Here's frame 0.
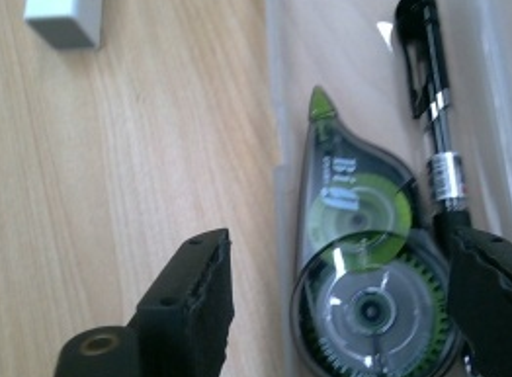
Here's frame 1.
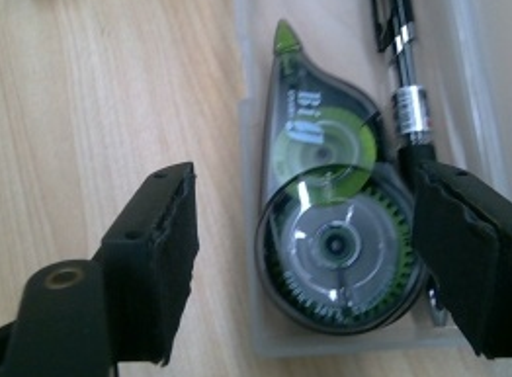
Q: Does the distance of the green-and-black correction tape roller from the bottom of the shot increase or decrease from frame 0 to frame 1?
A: increase
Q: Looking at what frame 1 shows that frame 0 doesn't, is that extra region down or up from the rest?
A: down
